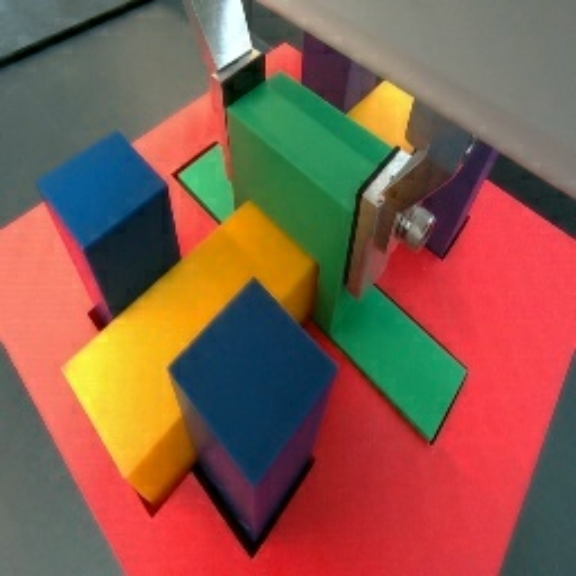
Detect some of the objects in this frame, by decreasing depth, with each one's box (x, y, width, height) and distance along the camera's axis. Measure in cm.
yellow block: [349, 81, 65, 72], 18.6 cm
purple block: [302, 34, 78, 78], 17.8 cm
purple block: [423, 142, 74, 117], 16.2 cm
red board: [0, 97, 576, 479], 12.6 cm
yellow block: [63, 202, 254, 302], 11.1 cm
blue block: [38, 133, 142, 182], 10.8 cm
blue block: [171, 281, 167, 259], 8.4 cm

